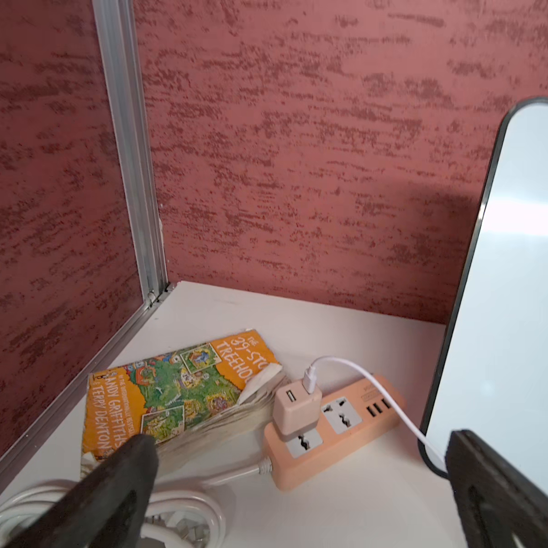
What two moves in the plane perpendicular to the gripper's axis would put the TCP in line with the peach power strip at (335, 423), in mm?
right: 35 mm and down: 183 mm
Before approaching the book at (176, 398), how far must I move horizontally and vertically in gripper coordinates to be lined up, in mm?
left: 130 mm and down: 165 mm
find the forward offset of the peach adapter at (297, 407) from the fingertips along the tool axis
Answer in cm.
13.2 cm
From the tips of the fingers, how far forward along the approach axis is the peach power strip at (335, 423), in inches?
6.0 in
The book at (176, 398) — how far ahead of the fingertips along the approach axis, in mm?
166 mm
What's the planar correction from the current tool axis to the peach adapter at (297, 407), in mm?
left: 4 mm and down: 138 mm
